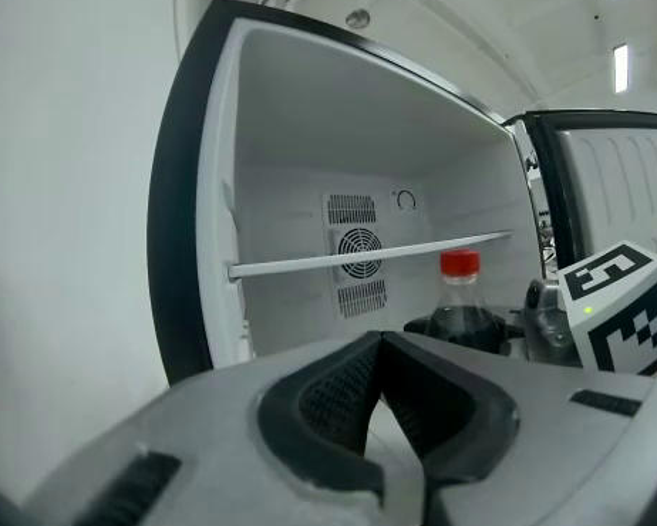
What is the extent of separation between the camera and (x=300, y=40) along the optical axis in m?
0.102

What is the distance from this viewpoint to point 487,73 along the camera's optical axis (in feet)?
5.878

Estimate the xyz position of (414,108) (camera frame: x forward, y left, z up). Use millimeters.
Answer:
(175, -84, 161)

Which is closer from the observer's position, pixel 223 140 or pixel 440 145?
pixel 223 140

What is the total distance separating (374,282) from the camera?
35.6 cm

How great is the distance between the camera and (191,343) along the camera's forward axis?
85 mm

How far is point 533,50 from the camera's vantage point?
3.589ft

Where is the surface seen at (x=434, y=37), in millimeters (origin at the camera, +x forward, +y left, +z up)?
(1477, -1103, 2648)

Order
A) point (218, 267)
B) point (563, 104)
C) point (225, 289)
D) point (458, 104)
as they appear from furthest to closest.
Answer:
1. point (563, 104)
2. point (458, 104)
3. point (225, 289)
4. point (218, 267)

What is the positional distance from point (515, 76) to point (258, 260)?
4123mm

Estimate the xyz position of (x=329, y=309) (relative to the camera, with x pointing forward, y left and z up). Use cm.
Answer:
(33.1, 0.0, -7.0)

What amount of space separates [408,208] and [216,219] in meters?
0.371

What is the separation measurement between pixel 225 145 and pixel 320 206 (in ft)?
0.743

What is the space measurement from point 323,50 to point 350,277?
0.291 meters

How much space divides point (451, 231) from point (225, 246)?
1.227 feet

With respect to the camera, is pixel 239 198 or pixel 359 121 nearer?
pixel 359 121

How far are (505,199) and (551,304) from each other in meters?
0.228

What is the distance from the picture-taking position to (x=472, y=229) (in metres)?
0.311

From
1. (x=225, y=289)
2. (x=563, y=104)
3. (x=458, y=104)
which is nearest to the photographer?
(x=225, y=289)

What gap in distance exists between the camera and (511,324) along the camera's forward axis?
0.129 metres

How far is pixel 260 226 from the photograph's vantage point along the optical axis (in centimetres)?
29.4

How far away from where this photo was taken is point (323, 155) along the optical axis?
0.278 m

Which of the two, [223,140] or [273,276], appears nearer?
[223,140]
